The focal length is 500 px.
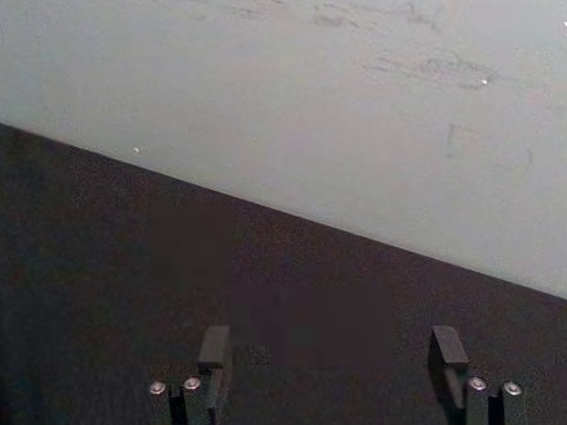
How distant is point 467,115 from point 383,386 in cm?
19.9

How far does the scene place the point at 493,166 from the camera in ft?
1.21

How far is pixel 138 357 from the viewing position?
0.953 ft

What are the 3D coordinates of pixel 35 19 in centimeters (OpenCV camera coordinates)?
(-20.3, -15.9, 40.4)

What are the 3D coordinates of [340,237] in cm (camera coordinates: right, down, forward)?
(4.7, 2.0, 40.6)

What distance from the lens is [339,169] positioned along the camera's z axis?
1.319ft

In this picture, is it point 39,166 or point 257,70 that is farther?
point 39,166

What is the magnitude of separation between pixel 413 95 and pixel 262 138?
0.12 metres

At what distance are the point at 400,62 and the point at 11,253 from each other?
0.30 meters

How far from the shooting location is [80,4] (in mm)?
388

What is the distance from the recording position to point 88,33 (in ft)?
1.31

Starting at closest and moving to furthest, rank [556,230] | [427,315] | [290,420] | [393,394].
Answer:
1. [290,420]
2. [393,394]
3. [427,315]
4. [556,230]

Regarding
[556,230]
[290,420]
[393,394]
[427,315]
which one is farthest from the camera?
[556,230]

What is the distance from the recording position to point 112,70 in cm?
41.0

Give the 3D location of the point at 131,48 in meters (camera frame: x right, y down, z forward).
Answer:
(-0.122, -0.132, 0.395)

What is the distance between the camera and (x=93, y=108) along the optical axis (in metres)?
0.43

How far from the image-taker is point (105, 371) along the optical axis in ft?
0.92

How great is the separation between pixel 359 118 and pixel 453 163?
0.08m

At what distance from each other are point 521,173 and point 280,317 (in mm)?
211

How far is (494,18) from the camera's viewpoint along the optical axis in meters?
0.32

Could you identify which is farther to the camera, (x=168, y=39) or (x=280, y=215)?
(x=280, y=215)

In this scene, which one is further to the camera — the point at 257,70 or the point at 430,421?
the point at 257,70

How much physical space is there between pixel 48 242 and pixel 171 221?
86 millimetres
